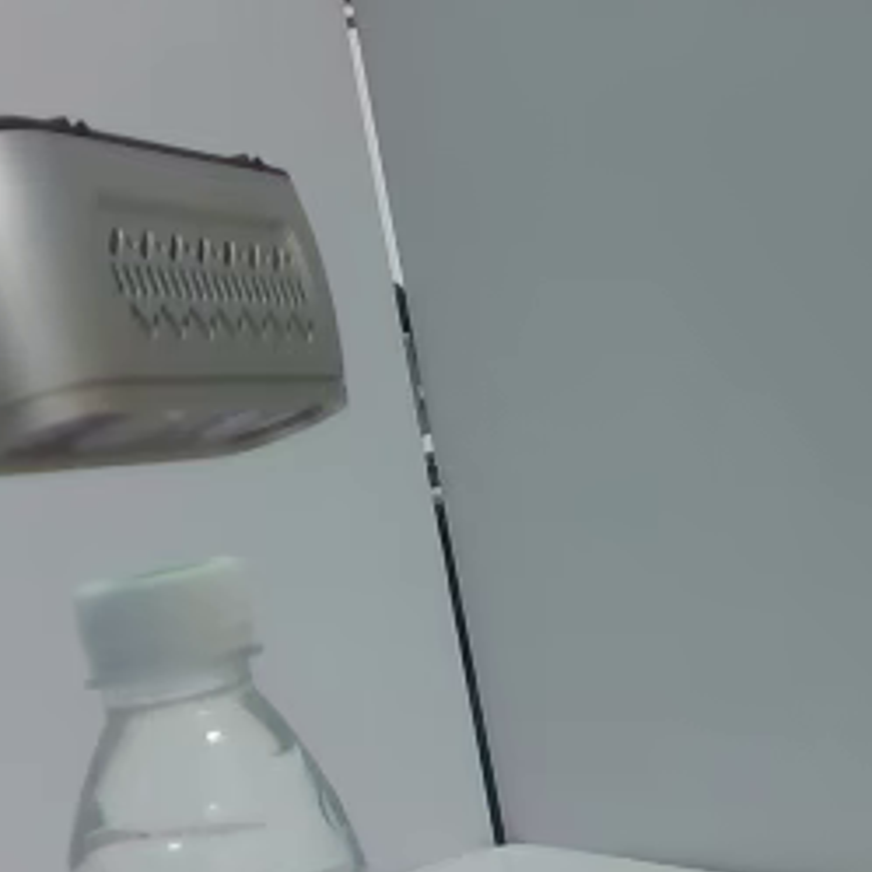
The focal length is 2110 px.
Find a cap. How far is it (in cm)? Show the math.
Position in the image: (180, 618)
Endpoints: (80, 638), (249, 604)
Apparent size = √((249 - 80)² + (638 - 604)²) = 172 px
Physical size ≈ 3.1 cm
Depth = focal length · physical size / apparent size = 2110 · 3.1 / 172 = 38.0 cm
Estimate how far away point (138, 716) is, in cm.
40.0
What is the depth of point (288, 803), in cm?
40.3
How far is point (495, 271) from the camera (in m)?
0.860
